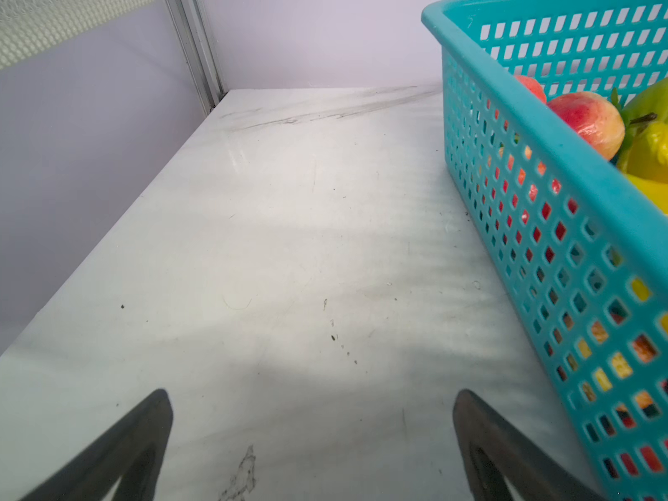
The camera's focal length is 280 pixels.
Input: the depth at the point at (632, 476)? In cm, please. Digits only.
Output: 10.4
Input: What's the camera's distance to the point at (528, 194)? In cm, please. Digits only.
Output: 13.1
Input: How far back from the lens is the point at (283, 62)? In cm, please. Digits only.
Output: 39.4
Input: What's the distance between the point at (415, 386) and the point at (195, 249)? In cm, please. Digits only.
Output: 18.0
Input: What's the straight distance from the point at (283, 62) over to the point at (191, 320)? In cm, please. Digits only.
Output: 36.4
